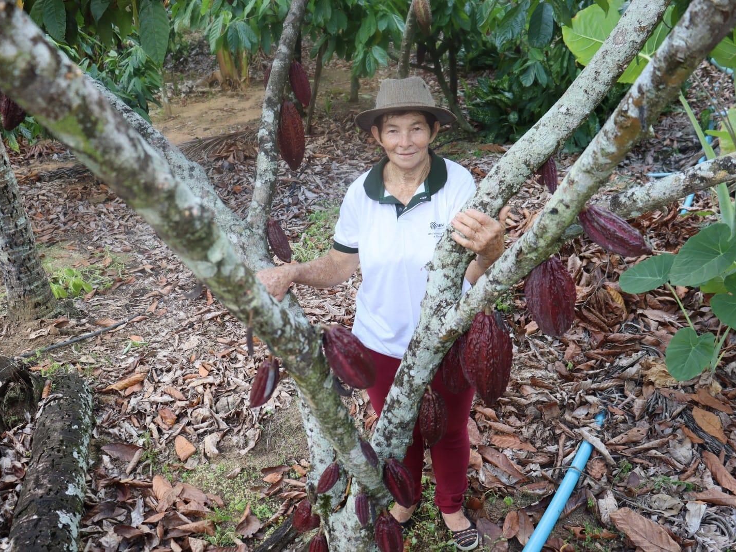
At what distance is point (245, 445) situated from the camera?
8.99ft

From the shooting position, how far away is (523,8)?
2.37 metres

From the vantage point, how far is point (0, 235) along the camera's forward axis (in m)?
3.40

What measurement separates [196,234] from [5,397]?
249 centimetres

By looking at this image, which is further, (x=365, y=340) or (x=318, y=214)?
(x=318, y=214)

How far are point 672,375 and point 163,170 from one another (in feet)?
6.54

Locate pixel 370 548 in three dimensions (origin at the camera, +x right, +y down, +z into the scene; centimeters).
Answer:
(1, 81, 173)

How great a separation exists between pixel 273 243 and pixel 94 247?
365 cm

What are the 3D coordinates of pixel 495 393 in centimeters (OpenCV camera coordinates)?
(30, 28, 137)

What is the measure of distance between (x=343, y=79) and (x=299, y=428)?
20.0 feet

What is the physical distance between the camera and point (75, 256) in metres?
4.68

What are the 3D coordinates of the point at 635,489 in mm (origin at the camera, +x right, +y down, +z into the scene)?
(1004, 801, 2173)

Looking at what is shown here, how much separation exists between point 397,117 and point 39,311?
2.86m

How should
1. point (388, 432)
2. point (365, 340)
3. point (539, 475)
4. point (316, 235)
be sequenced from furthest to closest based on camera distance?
point (316, 235) > point (539, 475) > point (365, 340) > point (388, 432)

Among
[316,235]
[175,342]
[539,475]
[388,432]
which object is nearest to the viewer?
[388,432]

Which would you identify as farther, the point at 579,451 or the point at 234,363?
the point at 234,363

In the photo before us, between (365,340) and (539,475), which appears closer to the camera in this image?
(365,340)

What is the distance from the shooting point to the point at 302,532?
219 cm

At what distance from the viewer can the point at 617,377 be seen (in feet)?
8.69

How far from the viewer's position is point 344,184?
516cm

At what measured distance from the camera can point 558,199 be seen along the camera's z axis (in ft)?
3.59

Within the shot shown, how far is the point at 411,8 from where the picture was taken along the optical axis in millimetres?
2864

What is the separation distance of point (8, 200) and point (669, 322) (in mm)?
3610
